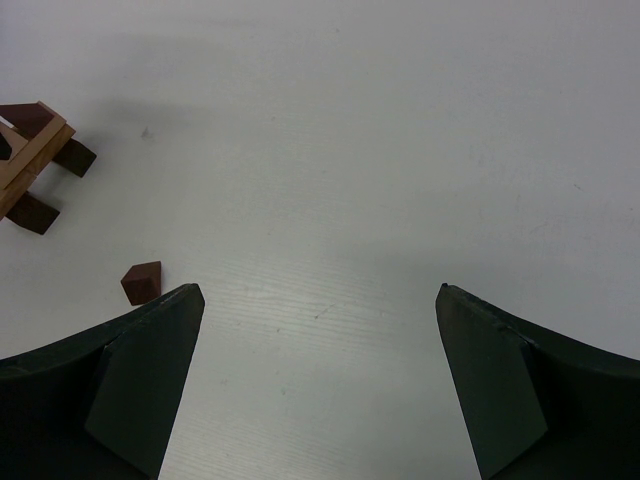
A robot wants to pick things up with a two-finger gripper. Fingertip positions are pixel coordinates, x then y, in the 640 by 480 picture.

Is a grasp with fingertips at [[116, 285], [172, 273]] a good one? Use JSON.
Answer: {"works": true}

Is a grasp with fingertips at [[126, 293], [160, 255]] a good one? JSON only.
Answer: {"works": false, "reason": "slips"}

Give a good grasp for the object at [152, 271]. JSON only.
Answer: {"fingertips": [[118, 286], [170, 277]]}

